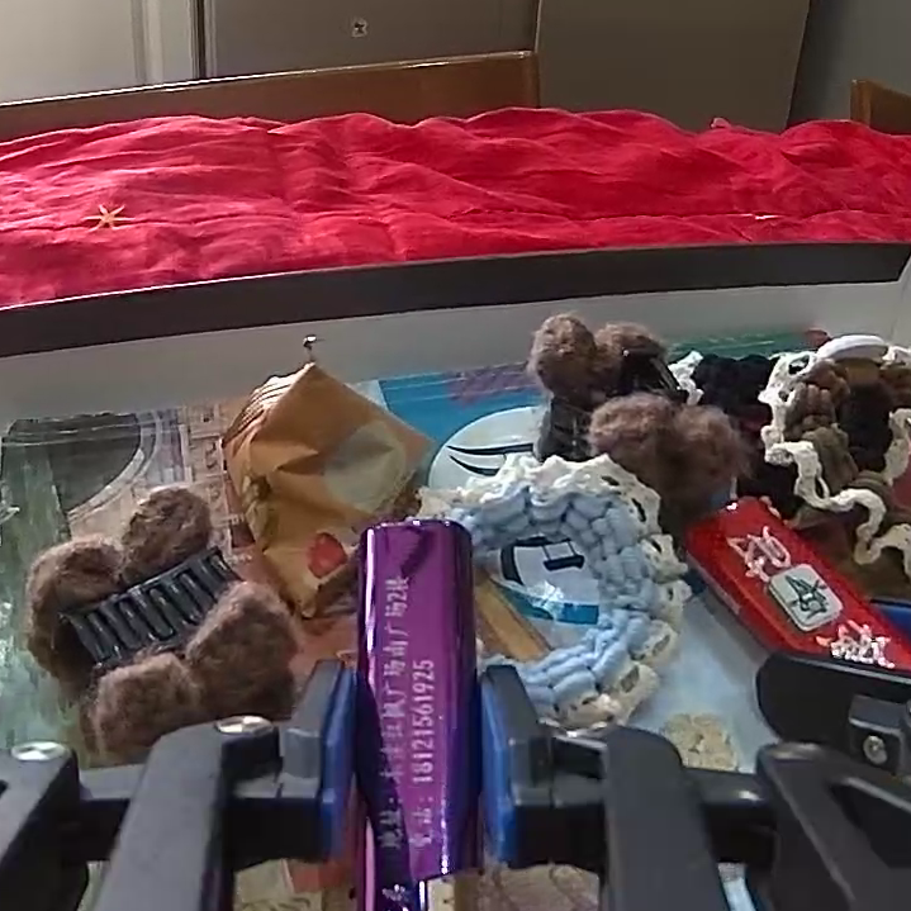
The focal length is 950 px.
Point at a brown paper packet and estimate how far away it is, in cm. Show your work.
Pixel: (324, 464)
Opposite edges: (251, 541), (372, 399)
Apparent span = sqrt((372 - 251)^2 + (541 - 399)^2) = 187 px
True span ≈ 3.9 cm
Depth = focal length * true span / apparent span = 950 * 3.9 / 187 = 19.8 cm
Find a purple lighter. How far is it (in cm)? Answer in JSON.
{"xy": [417, 653], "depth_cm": 13.6}
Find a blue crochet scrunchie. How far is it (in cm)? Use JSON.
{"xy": [578, 566], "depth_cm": 19.0}
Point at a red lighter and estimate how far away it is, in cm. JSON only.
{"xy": [784, 584], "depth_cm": 19.0}
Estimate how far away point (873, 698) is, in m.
0.150
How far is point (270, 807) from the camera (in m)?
0.097
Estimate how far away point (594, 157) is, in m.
0.421
